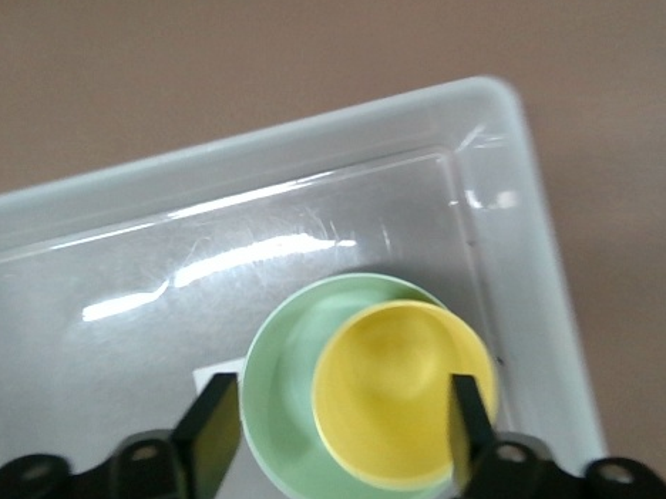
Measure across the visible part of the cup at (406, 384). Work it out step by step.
True size ≈ 7.9 cm
Opposite edges: (342, 465), (460, 319)
Size in pixels = √((460 - 342)² + (465 - 319)²) = 188 px
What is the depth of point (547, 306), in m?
0.23
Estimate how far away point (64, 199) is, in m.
0.24
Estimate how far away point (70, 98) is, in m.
0.32
